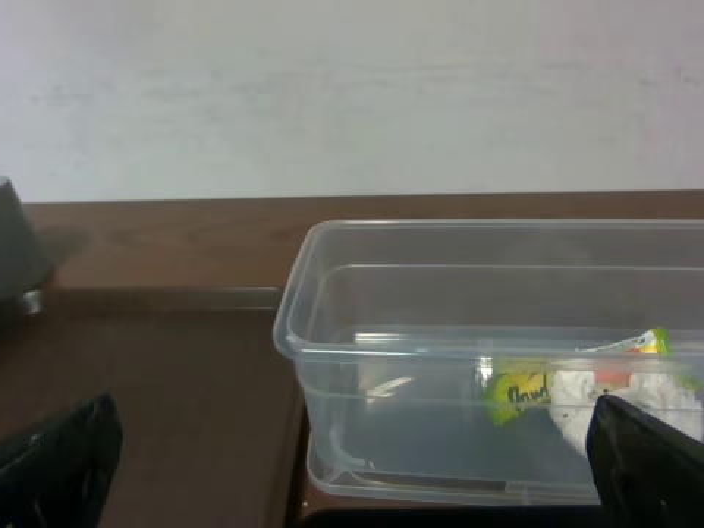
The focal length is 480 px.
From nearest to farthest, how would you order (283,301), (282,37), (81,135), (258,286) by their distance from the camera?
(283,301)
(258,286)
(282,37)
(81,135)

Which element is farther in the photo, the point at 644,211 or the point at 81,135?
the point at 81,135

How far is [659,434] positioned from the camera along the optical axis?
75mm

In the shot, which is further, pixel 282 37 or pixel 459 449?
pixel 282 37

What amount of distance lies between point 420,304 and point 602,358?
162mm

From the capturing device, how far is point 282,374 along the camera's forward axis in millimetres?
338

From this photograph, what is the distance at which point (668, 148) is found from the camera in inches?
22.01

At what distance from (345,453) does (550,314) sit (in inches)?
7.16

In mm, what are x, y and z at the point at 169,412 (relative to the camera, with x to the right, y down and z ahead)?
(-120, 98, 312)

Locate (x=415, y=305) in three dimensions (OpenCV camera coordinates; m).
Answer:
(0.046, 0.030, 0.347)

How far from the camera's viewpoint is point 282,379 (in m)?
0.336

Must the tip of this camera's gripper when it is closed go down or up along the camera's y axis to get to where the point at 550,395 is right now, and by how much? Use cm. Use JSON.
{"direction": "down", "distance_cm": 2.3}

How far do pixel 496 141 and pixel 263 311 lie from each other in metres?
0.353

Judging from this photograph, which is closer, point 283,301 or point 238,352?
point 283,301

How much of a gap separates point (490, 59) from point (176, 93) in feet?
1.208

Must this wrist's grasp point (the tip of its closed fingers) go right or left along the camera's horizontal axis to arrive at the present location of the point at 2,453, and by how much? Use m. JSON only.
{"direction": "left", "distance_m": 0.049}

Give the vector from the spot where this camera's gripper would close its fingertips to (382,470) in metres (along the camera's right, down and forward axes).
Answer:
(0.017, 0.078, 0.163)

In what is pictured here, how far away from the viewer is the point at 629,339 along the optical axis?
31.8cm

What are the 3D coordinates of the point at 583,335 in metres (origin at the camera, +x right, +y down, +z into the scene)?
(0.169, 0.052, 0.347)

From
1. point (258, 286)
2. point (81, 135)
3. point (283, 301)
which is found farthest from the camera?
point (81, 135)

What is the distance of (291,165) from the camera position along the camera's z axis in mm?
609

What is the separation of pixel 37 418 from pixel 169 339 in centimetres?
10.1

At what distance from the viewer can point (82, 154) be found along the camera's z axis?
62.3 centimetres

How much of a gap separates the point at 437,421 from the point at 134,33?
543mm

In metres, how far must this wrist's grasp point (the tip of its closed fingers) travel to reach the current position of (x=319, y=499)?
0.185

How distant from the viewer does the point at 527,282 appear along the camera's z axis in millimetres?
326

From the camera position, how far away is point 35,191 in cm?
66.0
